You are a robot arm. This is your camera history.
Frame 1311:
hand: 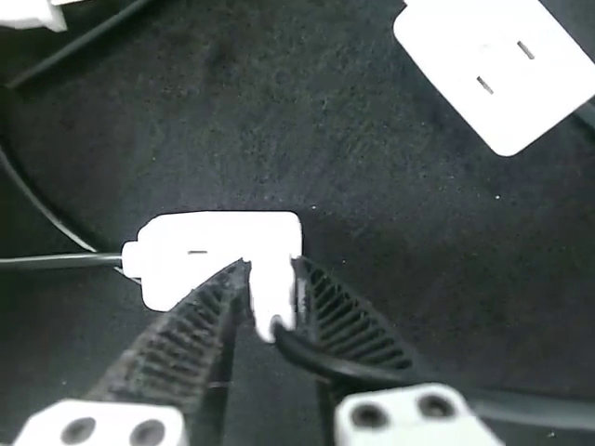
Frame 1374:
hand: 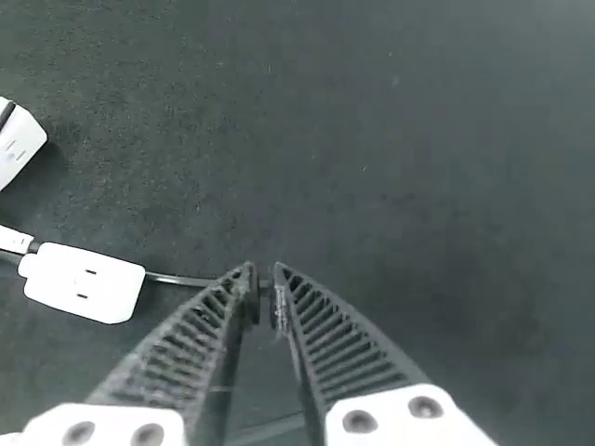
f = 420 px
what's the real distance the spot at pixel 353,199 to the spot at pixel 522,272 117 mm
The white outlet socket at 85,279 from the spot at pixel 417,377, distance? 168 mm
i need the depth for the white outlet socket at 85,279 200 mm
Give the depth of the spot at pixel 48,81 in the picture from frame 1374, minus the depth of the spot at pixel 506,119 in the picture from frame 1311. 152 mm
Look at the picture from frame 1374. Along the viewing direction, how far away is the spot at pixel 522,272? 270 mm
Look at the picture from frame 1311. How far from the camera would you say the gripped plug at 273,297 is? 120 mm
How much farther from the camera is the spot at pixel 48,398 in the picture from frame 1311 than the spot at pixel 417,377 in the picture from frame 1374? 71 mm
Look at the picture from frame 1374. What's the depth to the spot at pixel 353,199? 270 mm
